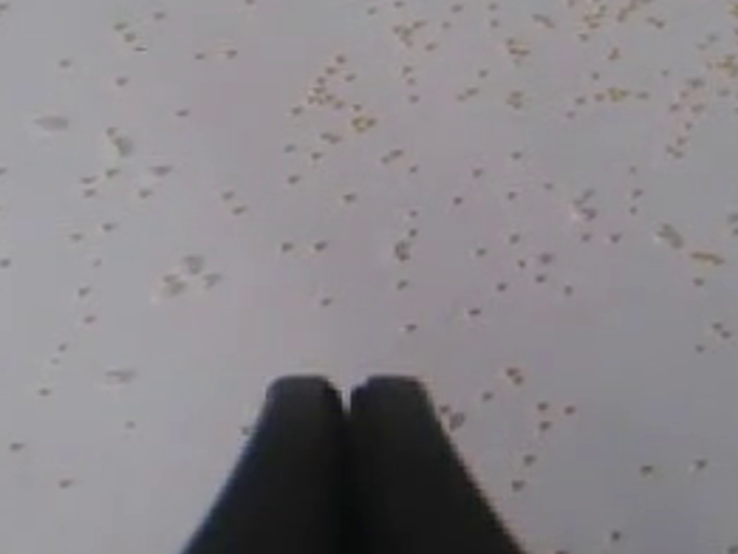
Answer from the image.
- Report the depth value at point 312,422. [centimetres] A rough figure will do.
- roughly 11 centimetres
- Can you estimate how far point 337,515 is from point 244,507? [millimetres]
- roughly 6 millimetres
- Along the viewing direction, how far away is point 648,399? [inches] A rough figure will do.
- roughly 12 inches
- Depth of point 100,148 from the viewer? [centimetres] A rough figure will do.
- roughly 29 centimetres
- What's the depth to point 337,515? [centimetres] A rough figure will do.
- roughly 9 centimetres
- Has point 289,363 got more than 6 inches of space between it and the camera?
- yep
